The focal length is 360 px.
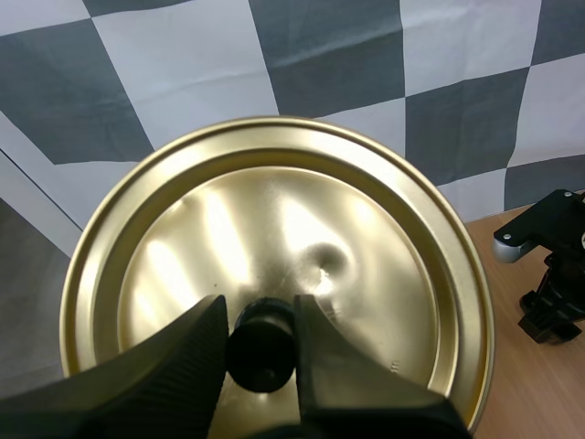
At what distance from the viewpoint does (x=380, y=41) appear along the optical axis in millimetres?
397

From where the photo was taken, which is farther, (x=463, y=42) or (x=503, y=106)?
(x=503, y=106)

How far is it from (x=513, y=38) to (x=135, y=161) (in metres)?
0.479

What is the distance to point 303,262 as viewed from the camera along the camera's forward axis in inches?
6.08

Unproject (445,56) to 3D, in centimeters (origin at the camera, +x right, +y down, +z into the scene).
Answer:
(17.3, -19.3, 41.7)

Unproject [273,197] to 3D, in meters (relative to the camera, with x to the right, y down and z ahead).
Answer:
(-0.011, -0.010, 0.157)

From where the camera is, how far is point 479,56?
421mm

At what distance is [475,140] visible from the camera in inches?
19.52

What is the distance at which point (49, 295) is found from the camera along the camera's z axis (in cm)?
154.9

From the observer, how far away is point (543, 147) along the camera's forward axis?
20.10 inches

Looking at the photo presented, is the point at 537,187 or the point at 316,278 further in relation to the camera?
the point at 537,187

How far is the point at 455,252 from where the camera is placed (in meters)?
0.145

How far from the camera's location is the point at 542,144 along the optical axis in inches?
19.95

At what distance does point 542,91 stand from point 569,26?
0.074 meters

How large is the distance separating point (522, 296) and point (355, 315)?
427 millimetres

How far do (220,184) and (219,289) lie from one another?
0.046 metres

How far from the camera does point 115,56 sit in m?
0.365

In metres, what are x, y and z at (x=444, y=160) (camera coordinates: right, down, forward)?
(0.211, -0.085, 0.513)

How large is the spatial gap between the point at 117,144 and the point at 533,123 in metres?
0.546

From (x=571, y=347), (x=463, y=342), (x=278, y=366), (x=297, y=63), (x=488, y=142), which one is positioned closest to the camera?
(x=278, y=366)

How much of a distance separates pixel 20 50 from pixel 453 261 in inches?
17.30

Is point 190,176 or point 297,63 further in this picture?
point 297,63

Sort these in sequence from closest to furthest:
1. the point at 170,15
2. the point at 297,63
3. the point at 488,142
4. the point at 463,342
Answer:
the point at 463,342 < the point at 170,15 < the point at 297,63 < the point at 488,142
